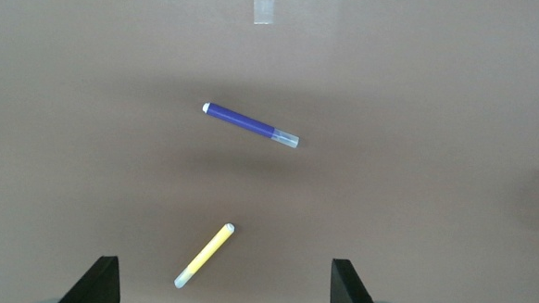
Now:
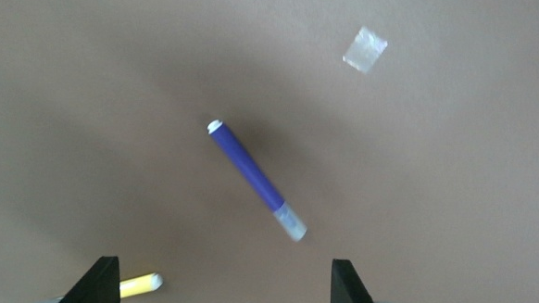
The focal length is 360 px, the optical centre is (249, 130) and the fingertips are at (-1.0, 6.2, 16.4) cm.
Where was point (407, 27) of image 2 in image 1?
out of view
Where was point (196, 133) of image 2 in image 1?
[199, 118]
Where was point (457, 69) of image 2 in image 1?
out of view
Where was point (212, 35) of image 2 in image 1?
[173, 55]
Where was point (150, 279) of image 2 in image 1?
[226, 227]
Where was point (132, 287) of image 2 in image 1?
[219, 239]
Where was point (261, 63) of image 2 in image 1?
[210, 54]
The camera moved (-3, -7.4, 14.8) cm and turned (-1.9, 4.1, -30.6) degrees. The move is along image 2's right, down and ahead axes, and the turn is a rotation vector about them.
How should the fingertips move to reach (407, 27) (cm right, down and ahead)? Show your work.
Match in image 1: out of view, so can't triangulate
Depth by eye ≈ 28.1 cm
Right of the camera ≈ 12.4 cm
Down from the camera ≈ -8.2 cm
From the fingertips = (right, down, depth) - fingertips = (12.4, -8.2, 28.1) - (-1.0, 6.2, 16.4) = (13.4, -14.4, 11.7) cm
Would closing now pinch that exact spot? no
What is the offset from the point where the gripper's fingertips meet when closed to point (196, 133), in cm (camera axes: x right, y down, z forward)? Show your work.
Match in image 1: (199, 118)
Lens distortion: small
Without the rotation = (199, 118) rotated by (1.9, -4.1, 30.6) degrees = (190, 75)
Shift in y = 75 - 133 = -58 px
Pixels from centre = 75 - 130 = -55 px
Depth = (focal length · move down - pixels from centre · move ahead) / shift = (360 · (-7.4) - (-55) · 14.8) / (-58) = (-2664 - (-814)) / (-58) = -1850 / (-58) = 31.9 cm
Right of the camera = (x - centre x) · depth / focal length = (196 - 249) · 31.9 / 360 = -4.7 cm
Down from the camera = (y - centre y) · depth / focal length = (133 - 130) · 31.9 / 360 = 0.3 cm
From the fingertips = (right, down, depth) - fingertips = (-4.7, 0.3, 31.9) - (-1.0, 6.2, 16.4) = (-3.7, -5.9, 15.5) cm
Would closing now pinch that exact spot? no
